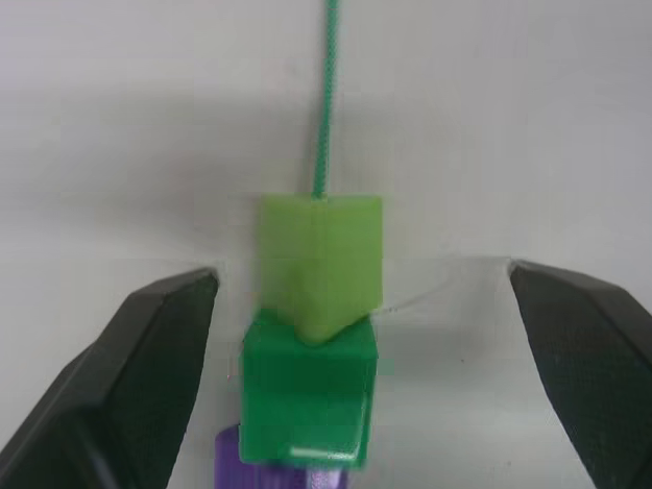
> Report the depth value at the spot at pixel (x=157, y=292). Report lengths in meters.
0.076 m
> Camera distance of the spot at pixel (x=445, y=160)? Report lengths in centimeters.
10.4 cm
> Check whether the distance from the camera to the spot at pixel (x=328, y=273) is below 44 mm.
No
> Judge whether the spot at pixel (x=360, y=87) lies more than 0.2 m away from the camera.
No
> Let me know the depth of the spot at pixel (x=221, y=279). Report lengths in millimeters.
109 mm
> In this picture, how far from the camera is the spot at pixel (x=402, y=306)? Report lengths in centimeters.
11.1 cm
